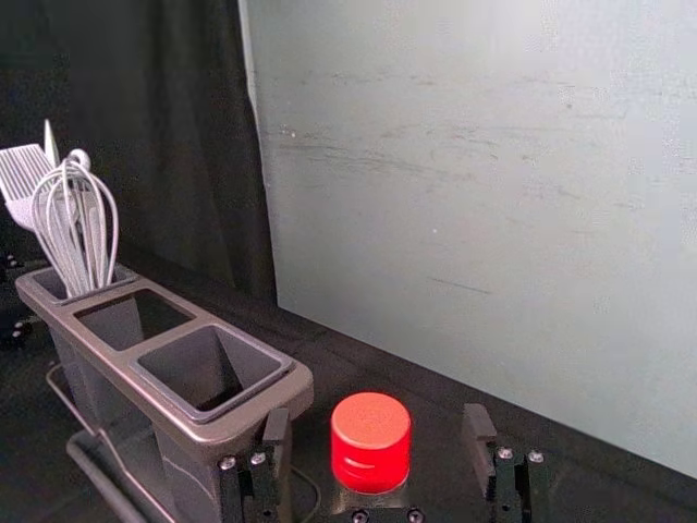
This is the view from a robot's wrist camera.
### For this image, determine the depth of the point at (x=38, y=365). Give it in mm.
464mm

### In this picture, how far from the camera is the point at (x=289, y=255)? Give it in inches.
39.2in

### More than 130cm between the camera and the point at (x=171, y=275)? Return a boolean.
false

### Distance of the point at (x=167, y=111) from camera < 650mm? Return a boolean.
false

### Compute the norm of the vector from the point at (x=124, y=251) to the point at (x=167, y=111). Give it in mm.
279mm

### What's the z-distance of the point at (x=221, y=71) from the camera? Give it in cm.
82.9cm

